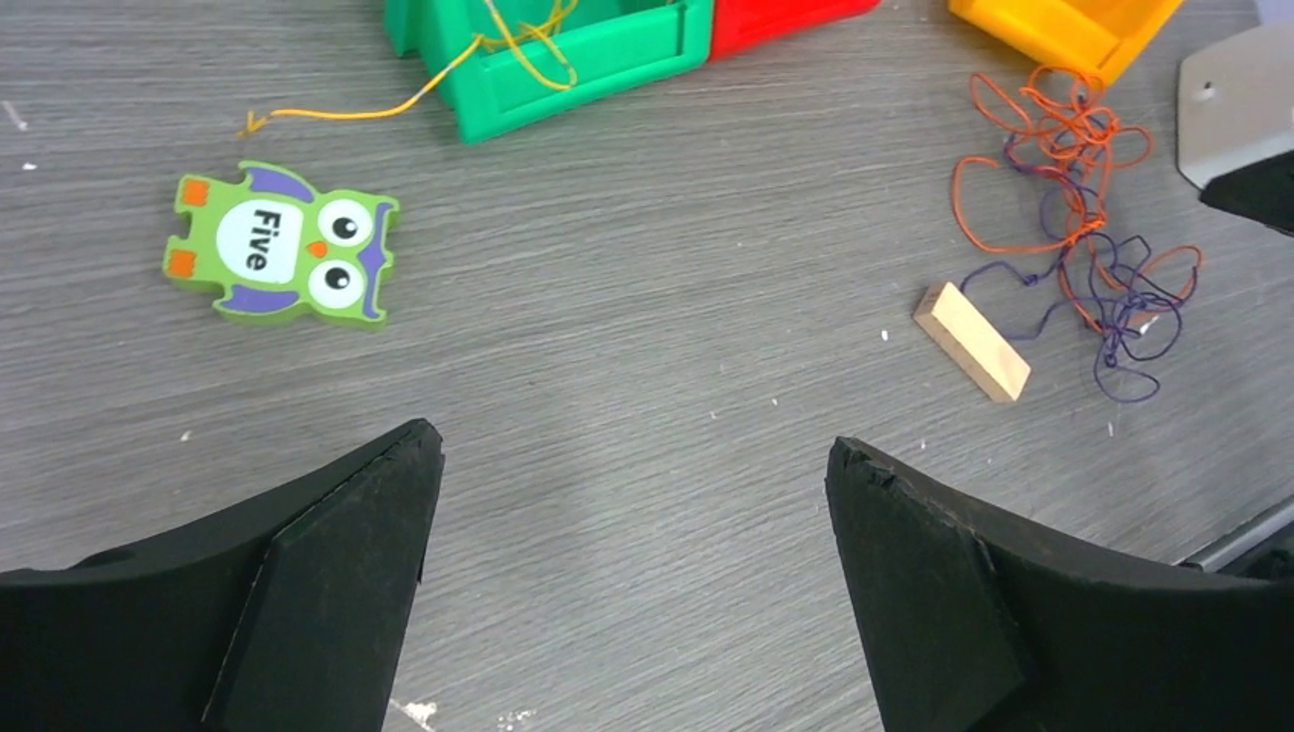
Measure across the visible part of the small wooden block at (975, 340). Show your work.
Real size ≈ 2.8 cm
Endpoints: (956, 360), (991, 326)
Size in pixels = sqrt((991 - 956)^2 + (360 - 326)^2) = 49 px
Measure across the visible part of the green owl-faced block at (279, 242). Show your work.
Real size ≈ 5.4 cm
Endpoints: (270, 321), (289, 172)
Size in pixels = sqrt((289 - 270)^2 + (321 - 172)^2) = 150 px
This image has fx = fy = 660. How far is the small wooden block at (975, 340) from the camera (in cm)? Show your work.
Distance from the camera = focal length * real size / size in pixels = 660 * 2.8 / 49 = 37.7 cm
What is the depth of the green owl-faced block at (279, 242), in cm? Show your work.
Distance from the camera = focal length * real size / size in pixels = 660 * 5.4 / 150 = 23.8 cm
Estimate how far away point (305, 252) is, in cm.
22.9
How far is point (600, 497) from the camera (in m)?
0.277
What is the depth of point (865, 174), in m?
0.364
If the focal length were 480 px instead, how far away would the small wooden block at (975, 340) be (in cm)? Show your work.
Distance from the camera = focal length * real size / size in pixels = 480 * 2.8 / 49 = 27.4 cm
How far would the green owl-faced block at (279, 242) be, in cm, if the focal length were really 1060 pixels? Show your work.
Distance from the camera = focal length * real size / size in pixels = 1060 * 5.4 / 150 = 38.2 cm
